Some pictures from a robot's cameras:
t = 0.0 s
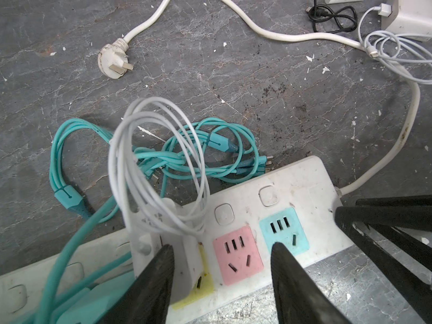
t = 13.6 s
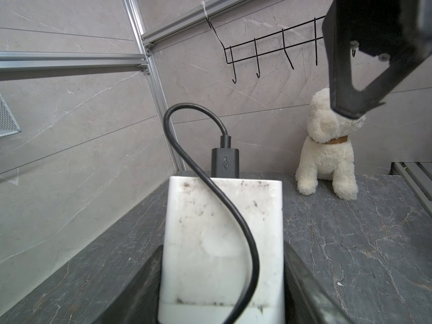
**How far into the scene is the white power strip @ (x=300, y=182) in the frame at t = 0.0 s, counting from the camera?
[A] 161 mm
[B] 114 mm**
A

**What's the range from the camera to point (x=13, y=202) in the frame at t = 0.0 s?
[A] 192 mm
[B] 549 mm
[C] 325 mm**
A

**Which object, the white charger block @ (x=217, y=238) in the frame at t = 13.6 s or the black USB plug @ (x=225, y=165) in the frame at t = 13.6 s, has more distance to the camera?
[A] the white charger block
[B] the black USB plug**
B

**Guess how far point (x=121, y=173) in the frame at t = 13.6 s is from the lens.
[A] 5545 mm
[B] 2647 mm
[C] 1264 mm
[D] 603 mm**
D

